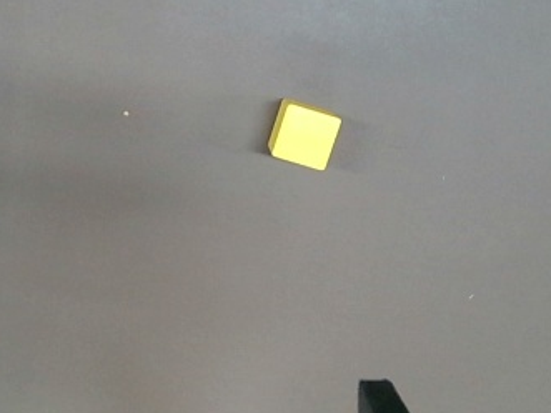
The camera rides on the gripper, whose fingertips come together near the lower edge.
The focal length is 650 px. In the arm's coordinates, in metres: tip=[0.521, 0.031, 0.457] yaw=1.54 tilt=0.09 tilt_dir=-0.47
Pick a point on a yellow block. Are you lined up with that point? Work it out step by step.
Yellow block: pixel (305, 130)
Spot straight below the gripper: (215, 125)
Gap right in the image ≈ 0.080 m
Gap up in the image ≈ 0.002 m
Image right, in the arm's axes = (cos(yaw), sin(yaw)) = (cos(1.54), sin(1.54)) = (0.031, 1.000)
Image up, in the arm's axes = (-sin(yaw), cos(yaw)) = (-1.000, 0.031)
Move = gap right × image right + gap up × image up = 0.080 × (0.031, 1.000) + 0.002 × (-1.000, 0.031) = (0.000, 0.080) m
Goal = tip + move = (0.521, 0.031) + (0.000, 0.080) = (0.521, 0.111) m
Distance to move = √(0.000² + 0.080²) = 0.080 m
Lined up (within 0.02 m)? 0.080 ≥ 0.02, so no
